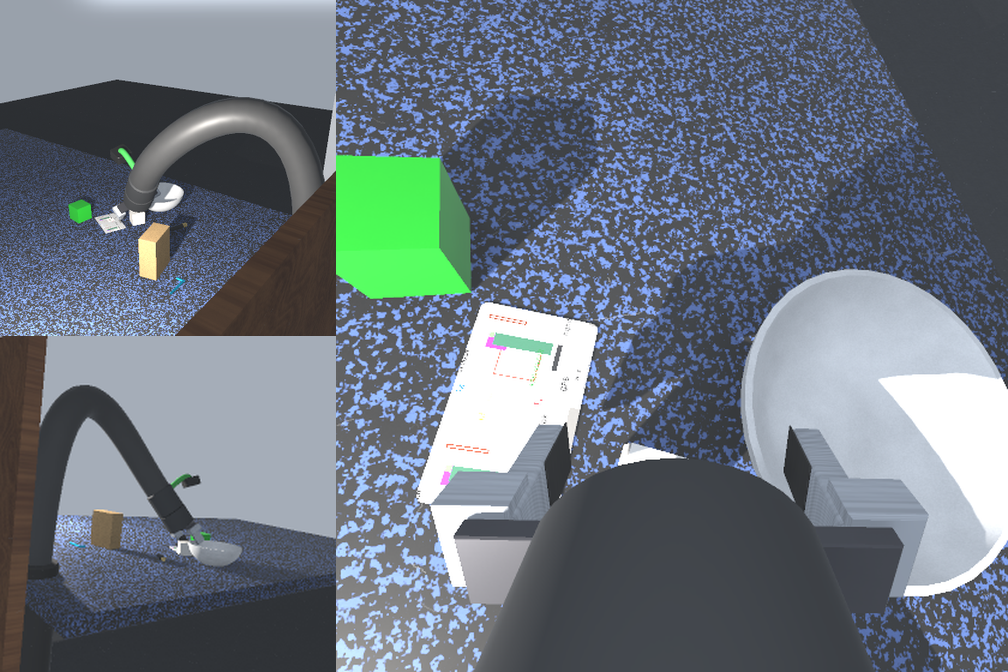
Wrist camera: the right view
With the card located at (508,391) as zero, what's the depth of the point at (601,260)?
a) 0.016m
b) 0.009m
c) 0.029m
c

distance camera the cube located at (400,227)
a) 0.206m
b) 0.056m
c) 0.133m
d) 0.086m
c

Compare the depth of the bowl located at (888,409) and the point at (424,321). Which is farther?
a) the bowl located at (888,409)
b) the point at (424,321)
a

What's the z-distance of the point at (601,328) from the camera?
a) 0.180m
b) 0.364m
a

